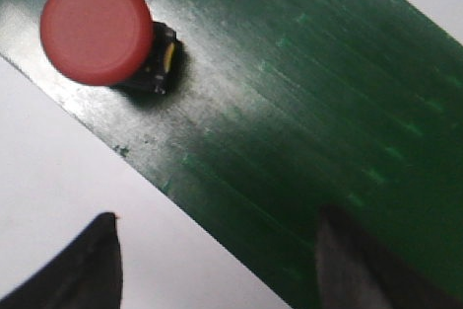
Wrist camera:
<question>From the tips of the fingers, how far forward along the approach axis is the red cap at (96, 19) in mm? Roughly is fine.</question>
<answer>Around 72 millimeters to go.</answer>
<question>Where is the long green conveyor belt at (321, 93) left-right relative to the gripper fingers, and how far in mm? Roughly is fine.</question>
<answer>About 46 millimeters to the right.</answer>
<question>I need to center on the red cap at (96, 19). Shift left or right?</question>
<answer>Should be left.</answer>
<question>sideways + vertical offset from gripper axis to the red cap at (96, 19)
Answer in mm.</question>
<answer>You'd move 46 millimeters to the left and 42 millimeters up.</answer>
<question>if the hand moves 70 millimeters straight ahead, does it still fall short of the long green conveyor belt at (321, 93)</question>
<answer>Yes.</answer>
